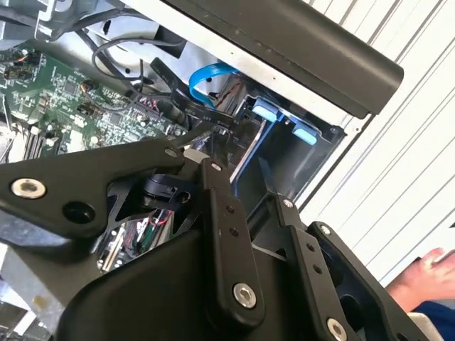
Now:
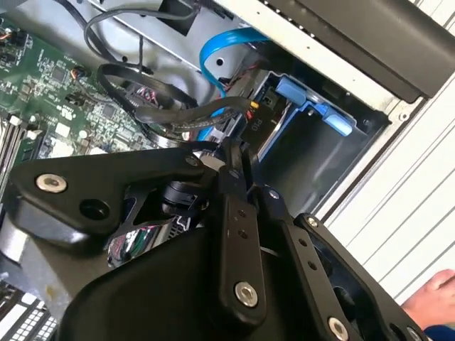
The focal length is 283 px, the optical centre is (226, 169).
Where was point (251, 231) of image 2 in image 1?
on the gripper
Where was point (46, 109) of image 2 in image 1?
[61, 119]
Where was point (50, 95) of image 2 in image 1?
[63, 106]
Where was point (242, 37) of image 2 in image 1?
[222, 70]
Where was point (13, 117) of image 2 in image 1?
[33, 127]
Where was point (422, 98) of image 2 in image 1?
[371, 114]
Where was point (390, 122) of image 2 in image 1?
[346, 134]
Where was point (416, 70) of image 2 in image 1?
[363, 93]
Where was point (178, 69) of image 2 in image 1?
hidden
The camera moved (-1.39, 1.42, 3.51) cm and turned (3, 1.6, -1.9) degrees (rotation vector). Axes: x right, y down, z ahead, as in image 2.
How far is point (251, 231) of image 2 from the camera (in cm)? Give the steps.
In image 1: it moves with the camera, so can't triangulate
Depth by eye: about 8.8 cm
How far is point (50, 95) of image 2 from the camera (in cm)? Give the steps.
In image 1: (63, 106)
Lens distortion: small
With the camera's turn undone = (63, 106) rotated by (-3, -1.6, 1.9) degrees = (56, 115)
Shift in y = 115 - 95 = 20 px
Pixels from centre = 115 - 169 = -54 px
Depth = (focal length * move down - pixels from centre * move ahead) / shift = (283 * 1.42 - (-54) * 3.51) / 20 = (401.86 - (-189.54)) / 20 = 591.4 / 20 = 29.6 cm
